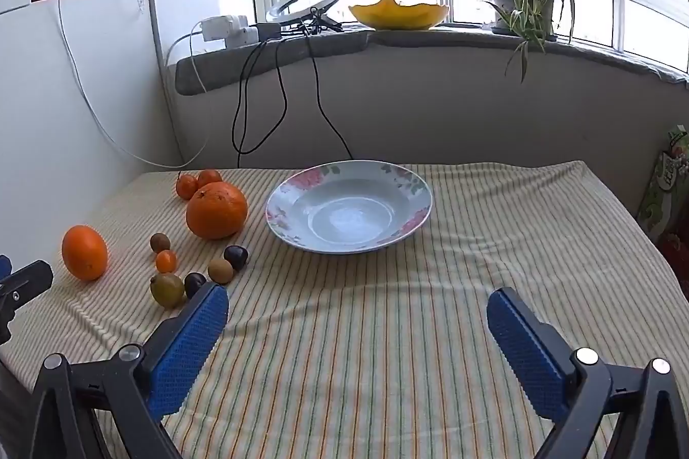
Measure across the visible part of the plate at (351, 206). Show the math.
True size ≈ 17.5 cm
Opposite edges: (266, 206), (431, 206)
Apparent size = 431 - 266 = 165 px
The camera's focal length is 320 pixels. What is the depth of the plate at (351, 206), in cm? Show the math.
Depth = focal length * true size / apparent size = 320 * 17.5 / 165 = 33.9 cm
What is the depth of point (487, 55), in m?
0.482
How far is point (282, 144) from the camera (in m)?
0.620
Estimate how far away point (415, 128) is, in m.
0.573
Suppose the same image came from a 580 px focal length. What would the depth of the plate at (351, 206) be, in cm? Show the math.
Depth = focal length * true size / apparent size = 580 * 17.5 / 165 = 61.5 cm
